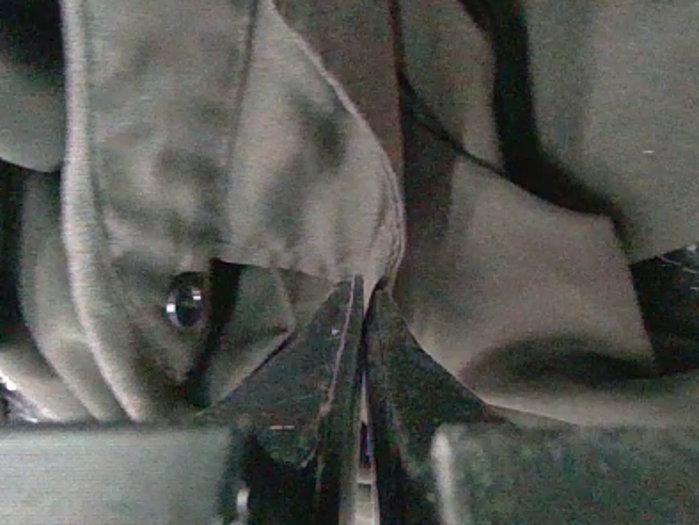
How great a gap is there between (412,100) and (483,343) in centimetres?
5.8

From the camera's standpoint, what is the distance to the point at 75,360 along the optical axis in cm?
17.5

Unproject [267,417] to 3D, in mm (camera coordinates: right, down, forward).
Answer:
(-9, 17, 79)

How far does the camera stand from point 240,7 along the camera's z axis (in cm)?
12.0

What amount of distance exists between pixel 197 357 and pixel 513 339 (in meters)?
0.072

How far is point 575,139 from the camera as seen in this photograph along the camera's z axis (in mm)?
141

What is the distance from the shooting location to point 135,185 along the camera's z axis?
0.133 meters

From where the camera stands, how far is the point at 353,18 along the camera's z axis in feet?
0.389

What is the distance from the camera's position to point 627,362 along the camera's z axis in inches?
6.35

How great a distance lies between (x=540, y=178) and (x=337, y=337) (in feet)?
0.219

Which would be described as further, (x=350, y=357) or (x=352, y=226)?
(x=352, y=226)

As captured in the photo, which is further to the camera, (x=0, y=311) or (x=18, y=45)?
(x=0, y=311)

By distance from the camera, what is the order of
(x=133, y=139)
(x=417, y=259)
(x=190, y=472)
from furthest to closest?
(x=417, y=259)
(x=133, y=139)
(x=190, y=472)

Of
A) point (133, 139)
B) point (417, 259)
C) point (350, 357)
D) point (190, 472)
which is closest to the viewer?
point (190, 472)

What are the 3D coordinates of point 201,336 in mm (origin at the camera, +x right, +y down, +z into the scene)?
(-33, 16, 160)

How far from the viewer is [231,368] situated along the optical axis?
0.170 metres

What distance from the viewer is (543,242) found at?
5.60 inches

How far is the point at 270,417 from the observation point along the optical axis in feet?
0.261

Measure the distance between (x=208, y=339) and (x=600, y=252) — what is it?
9.0 cm

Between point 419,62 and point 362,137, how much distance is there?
0.018 metres

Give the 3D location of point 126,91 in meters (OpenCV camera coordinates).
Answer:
(-0.039, -0.030, 0.121)

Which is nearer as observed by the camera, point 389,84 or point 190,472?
point 190,472

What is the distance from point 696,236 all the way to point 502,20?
0.063 metres
